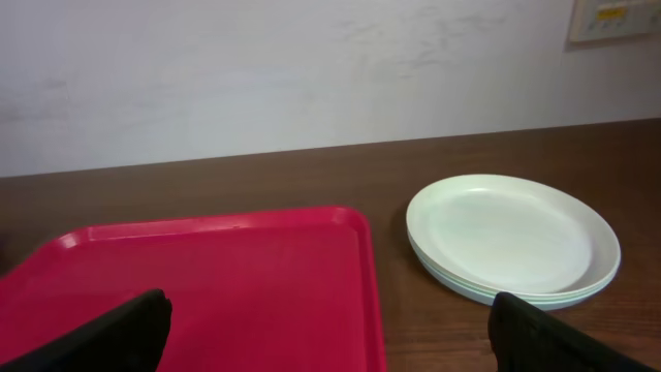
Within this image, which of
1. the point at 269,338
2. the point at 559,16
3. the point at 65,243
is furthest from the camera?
the point at 559,16

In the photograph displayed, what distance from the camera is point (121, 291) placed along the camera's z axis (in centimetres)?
35.4

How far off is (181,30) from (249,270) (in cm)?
41.8

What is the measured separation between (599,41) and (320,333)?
1.957ft

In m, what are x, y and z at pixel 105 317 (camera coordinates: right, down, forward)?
(-0.049, 0.029, 0.073)

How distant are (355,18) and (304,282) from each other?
407 millimetres

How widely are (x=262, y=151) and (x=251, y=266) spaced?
1.048 ft

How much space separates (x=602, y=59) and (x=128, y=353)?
70.0 cm

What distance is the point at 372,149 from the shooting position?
23.48 inches

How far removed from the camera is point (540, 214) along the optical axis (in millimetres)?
364

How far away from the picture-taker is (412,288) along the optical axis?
1.029 ft

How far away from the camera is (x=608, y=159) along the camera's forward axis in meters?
0.47

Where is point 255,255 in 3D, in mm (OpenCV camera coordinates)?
(-81, 80, 378)

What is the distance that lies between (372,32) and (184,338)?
1.588 ft

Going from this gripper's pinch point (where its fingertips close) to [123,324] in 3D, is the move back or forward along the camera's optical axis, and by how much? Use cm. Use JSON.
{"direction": "back", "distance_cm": 2.0}

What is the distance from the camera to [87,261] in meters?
0.41

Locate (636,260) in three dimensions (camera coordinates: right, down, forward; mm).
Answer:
(287, 71, 308)

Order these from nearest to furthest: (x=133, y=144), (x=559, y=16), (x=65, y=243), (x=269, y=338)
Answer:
(x=269, y=338)
(x=65, y=243)
(x=559, y=16)
(x=133, y=144)

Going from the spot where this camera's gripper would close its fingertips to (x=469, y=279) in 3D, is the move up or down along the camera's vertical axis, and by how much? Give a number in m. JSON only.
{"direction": "down", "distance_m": 0.044}

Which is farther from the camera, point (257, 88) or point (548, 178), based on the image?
point (257, 88)

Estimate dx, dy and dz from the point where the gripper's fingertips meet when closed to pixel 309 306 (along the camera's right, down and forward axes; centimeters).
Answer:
(-1.6, 7.7, 21.2)

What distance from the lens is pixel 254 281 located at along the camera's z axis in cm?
34.4

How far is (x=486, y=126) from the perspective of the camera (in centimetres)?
59.2

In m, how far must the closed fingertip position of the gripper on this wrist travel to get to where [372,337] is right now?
0.19

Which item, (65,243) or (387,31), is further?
(387,31)

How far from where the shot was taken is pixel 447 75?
0.55m

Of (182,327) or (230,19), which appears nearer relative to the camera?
(182,327)
